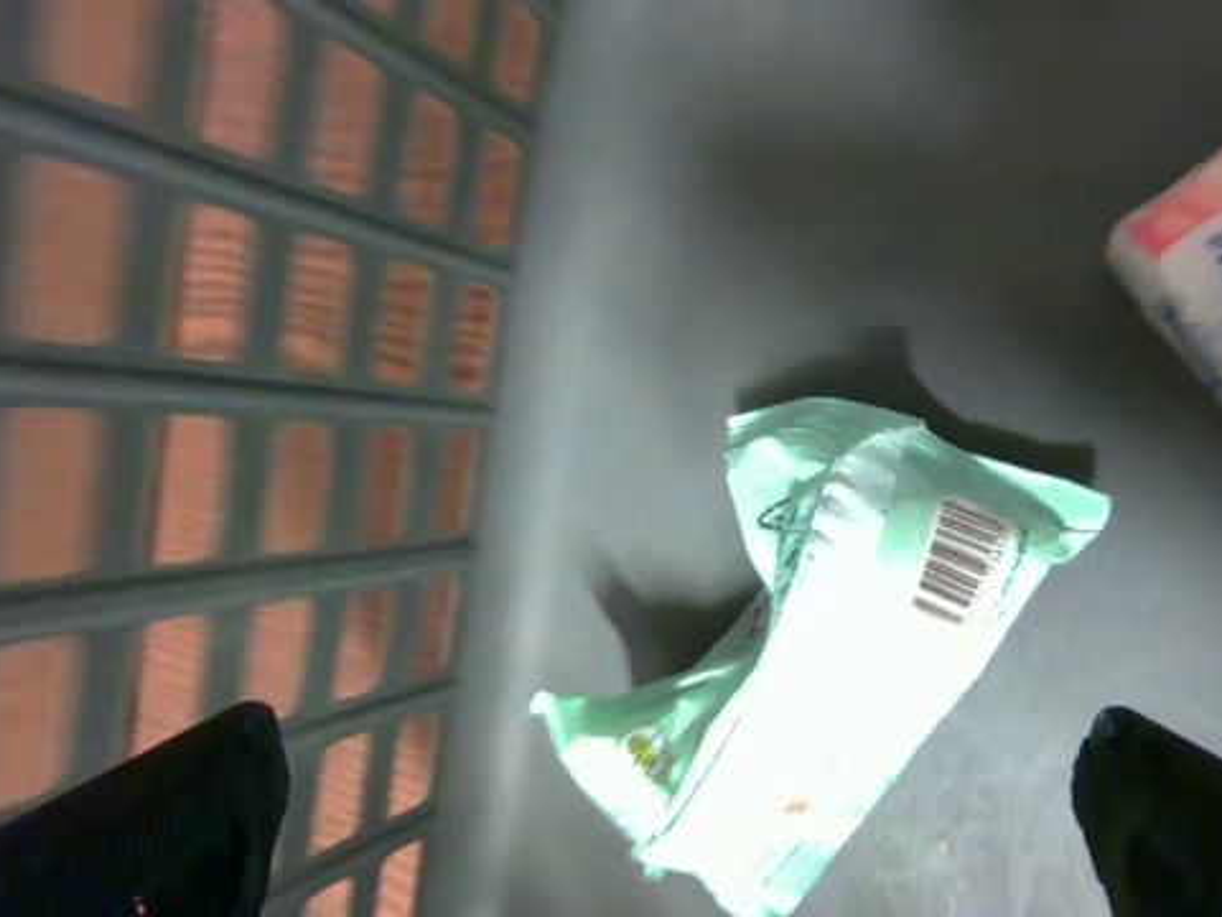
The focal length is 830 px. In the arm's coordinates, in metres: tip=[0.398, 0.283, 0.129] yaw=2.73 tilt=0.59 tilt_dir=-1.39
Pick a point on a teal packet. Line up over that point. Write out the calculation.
Teal packet: at (737, 762)
Going straight down, the gripper lands at: (794, 645)
Gap right in the image ≈ -0.011 m
Gap up in the image ≈ -0.024 m
Image right, in the arm's axes = (cos(yaw), sin(yaw)) = (cos(2.73), sin(2.73)) = (-0.916, 0.400)
Image up, in the arm's axes = (-sin(yaw), cos(yaw)) = (-0.400, -0.916)
Move = gap right × image right + gap up × image up = -0.011 × (-0.916, 0.400) + (-0.024) × (-0.400, -0.916) = (0.020, 0.018) m
Target = tip + move = (0.398, 0.283) + (0.020, 0.018) = (0.418, 0.301) m
Length of the move = √(0.020² + 0.018²) = 0.027 m
Lined up to begin with (within 0.02 m)? 0.027 ≥ 0.02, so no
